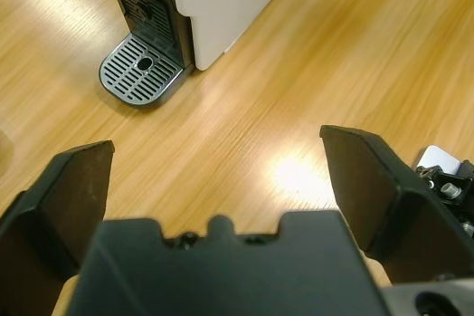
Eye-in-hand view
Edge to edge, how wide is the drip tray?
(A) 0.088 m
(B) 0.127 m
(C) 0.042 m
(D) 0.061 m
A
Along the viewing direction, how far away is the drip tray?
(A) 1.128 m
(B) 0.597 m
(C) 0.315 m
(D) 2.133 m
C
